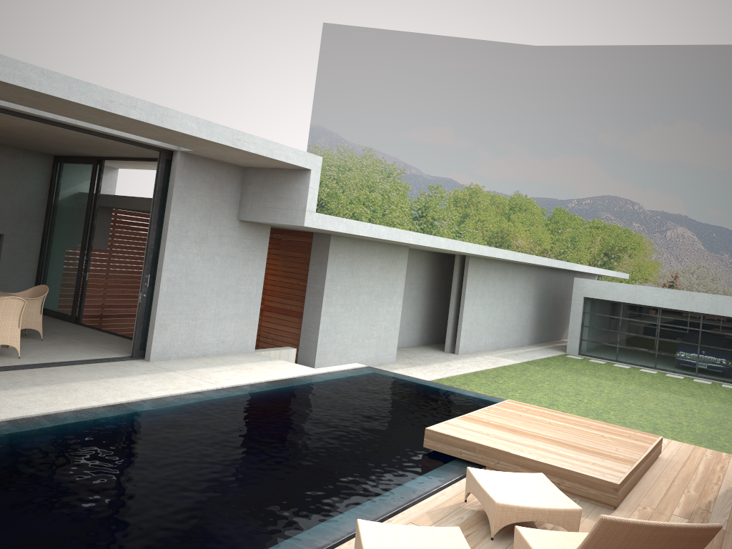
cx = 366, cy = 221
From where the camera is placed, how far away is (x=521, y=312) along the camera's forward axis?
23138 mm

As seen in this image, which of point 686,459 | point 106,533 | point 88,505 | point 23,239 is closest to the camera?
point 106,533

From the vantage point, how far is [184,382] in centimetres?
862

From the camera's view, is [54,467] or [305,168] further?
[305,168]

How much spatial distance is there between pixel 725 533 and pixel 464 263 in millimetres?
14131

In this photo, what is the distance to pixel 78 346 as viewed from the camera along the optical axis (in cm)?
1001

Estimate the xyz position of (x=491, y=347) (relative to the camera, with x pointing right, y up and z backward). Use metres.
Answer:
(4.17, -4.17, -20.98)

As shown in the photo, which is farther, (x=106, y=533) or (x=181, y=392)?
(x=181, y=392)

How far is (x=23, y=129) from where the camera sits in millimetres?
9492

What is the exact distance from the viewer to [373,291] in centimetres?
1471

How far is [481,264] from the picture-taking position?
19.8 m

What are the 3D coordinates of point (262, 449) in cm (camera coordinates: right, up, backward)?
(-102, -226, -624)

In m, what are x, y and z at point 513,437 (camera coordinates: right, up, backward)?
(1.61, -2.36, -6.89)

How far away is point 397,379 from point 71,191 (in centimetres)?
747

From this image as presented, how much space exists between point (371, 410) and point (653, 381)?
44.3ft

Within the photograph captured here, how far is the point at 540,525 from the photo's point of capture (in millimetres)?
5199

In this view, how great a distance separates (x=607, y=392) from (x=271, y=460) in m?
12.0

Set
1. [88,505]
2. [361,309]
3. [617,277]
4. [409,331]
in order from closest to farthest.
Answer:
[88,505] → [361,309] → [409,331] → [617,277]

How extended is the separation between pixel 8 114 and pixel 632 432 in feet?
28.6

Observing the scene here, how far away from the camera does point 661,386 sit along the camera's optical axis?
17849 millimetres

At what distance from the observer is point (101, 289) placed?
14732 mm

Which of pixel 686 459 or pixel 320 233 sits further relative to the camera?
pixel 320 233

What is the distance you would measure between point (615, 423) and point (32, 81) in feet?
37.1
